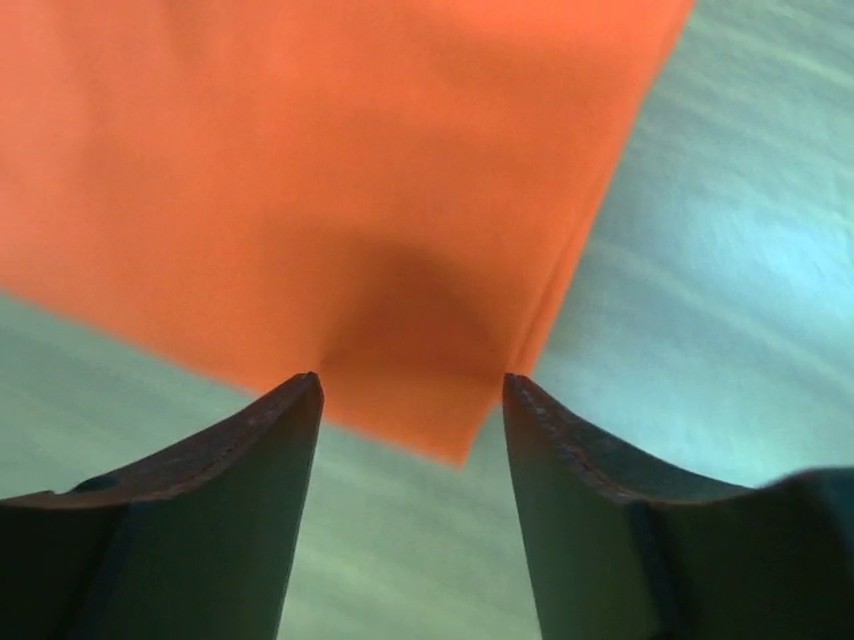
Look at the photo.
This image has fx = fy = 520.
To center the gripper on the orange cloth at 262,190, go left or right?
left

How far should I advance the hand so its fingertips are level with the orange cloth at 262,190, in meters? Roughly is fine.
0.06

